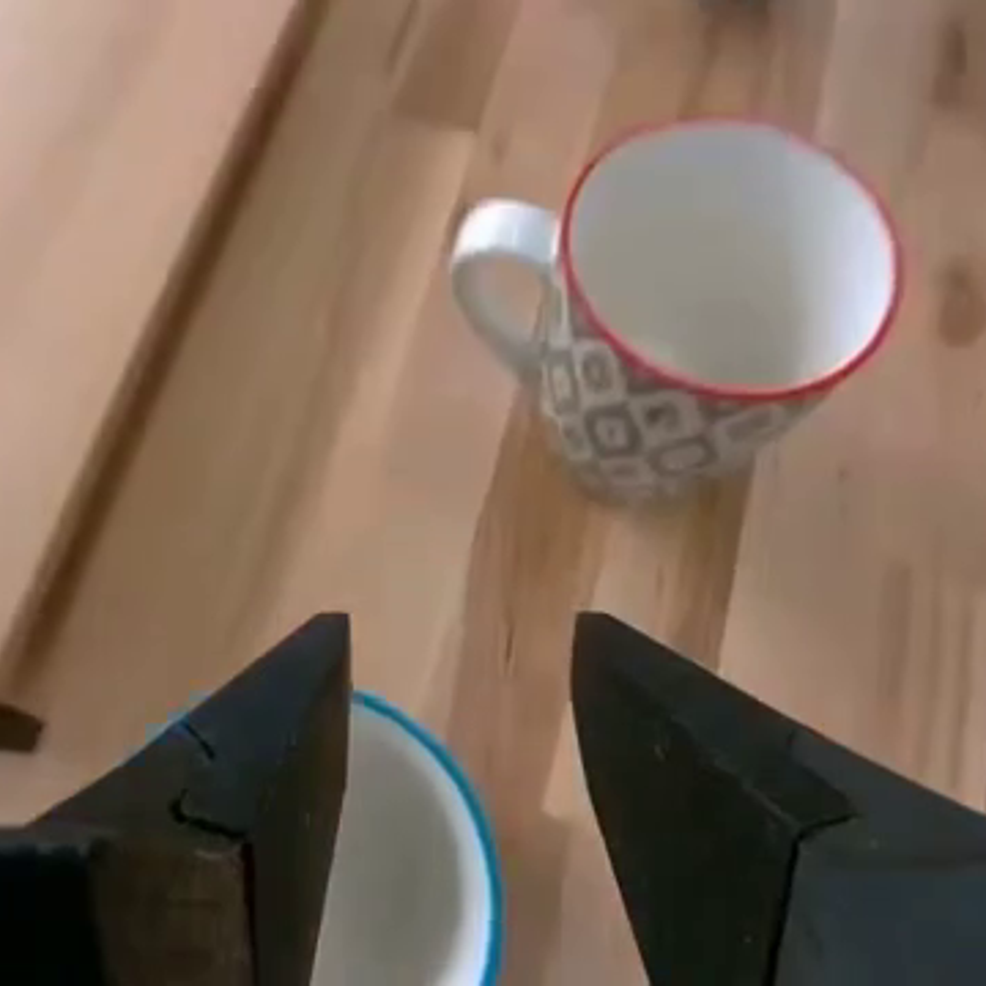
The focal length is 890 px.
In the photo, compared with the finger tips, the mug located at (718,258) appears higher.
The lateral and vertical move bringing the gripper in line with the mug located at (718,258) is 3.3 inches to the right and 1.3 inches up.
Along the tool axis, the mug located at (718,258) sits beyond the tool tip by 6.7 inches.
